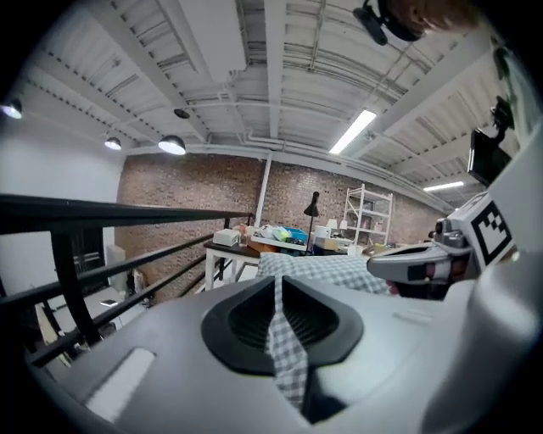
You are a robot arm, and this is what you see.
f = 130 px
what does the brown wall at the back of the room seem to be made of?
it seems to be made of brick.
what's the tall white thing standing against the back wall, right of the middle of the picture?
it's a white shelving unit.
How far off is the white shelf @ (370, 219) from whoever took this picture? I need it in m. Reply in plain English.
About 3.08 meters from the camera.
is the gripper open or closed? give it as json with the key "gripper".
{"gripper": "closed"}
